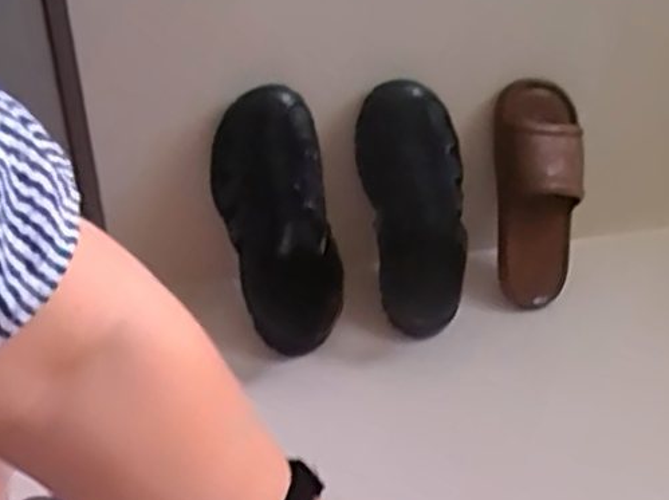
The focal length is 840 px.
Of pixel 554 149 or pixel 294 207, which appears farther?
pixel 554 149

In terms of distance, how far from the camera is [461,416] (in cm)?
106.2

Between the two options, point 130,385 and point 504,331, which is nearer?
point 130,385

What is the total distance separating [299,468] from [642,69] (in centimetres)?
77.8

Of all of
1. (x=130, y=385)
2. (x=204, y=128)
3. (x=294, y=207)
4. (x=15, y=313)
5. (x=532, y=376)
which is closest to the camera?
(x=15, y=313)

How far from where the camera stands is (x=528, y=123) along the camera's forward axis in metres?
0.977

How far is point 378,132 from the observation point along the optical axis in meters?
0.927

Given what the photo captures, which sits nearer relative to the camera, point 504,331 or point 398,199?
point 398,199

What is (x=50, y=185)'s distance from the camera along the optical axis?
31.1cm

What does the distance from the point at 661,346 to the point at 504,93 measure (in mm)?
388

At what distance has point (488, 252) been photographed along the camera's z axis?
1.132m

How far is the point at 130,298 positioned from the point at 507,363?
79.7 centimetres

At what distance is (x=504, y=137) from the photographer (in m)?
1.003

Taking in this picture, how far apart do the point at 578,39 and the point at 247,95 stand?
43.0 cm

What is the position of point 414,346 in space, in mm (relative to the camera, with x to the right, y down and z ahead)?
(104, 123, 1077)

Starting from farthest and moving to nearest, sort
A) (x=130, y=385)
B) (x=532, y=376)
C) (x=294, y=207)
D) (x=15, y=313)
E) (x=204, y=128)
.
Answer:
(x=532, y=376), (x=204, y=128), (x=294, y=207), (x=130, y=385), (x=15, y=313)

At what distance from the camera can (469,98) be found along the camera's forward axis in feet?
3.297

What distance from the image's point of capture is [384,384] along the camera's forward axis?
1057mm

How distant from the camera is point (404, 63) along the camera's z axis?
0.914m

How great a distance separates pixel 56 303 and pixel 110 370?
3.6 cm

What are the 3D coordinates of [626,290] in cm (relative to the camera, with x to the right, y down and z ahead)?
(40.1, 5.6, 112.3)

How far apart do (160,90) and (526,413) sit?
59.0 cm

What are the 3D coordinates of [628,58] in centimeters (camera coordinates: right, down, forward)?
(36.3, -23.7, 99.8)
